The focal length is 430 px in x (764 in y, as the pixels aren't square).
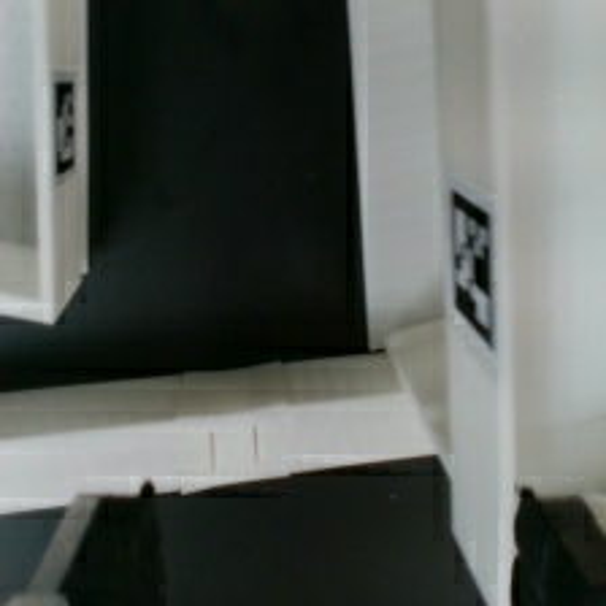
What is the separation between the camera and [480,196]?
0.362 feet

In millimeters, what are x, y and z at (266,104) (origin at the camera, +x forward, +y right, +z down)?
(204, -19, -52)

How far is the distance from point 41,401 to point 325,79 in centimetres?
15.9

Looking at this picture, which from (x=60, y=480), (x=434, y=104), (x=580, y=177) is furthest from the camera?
(x=434, y=104)

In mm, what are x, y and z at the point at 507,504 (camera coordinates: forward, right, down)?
(118, 55, 32)

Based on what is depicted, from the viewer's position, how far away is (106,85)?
19.2 cm

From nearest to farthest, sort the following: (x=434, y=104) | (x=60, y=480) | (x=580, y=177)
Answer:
(x=580, y=177), (x=60, y=480), (x=434, y=104)

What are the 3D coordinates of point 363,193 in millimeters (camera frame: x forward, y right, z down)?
(218, 29, -30)

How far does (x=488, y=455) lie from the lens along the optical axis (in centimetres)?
12.0

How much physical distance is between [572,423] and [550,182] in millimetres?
50

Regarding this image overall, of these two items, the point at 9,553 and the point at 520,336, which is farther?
the point at 9,553

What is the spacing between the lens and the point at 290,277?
22.0 cm

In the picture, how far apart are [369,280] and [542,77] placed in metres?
0.11

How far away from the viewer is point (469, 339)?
0.12 metres

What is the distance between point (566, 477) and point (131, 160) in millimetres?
193

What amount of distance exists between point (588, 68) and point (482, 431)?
7.0 cm

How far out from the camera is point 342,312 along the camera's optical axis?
22.8 cm

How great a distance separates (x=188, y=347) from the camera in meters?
0.22

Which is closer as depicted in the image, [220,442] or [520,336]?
[520,336]

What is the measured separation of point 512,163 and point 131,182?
16.1 cm

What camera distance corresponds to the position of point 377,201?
0.22m

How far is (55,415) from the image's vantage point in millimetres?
194

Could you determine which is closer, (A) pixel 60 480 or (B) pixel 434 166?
(A) pixel 60 480
